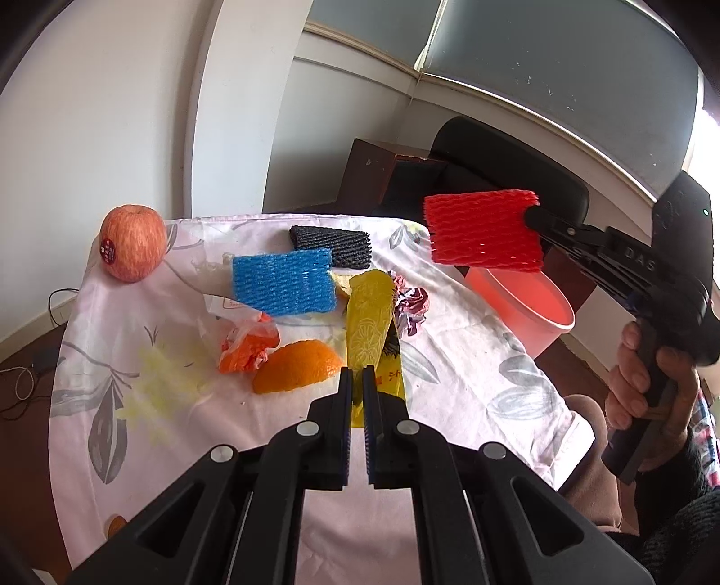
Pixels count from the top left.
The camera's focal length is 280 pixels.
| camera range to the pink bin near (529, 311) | 33.0 cm |
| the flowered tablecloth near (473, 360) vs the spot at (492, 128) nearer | the flowered tablecloth near (473, 360) |
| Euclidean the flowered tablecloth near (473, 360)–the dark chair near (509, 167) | 114.8 cm |
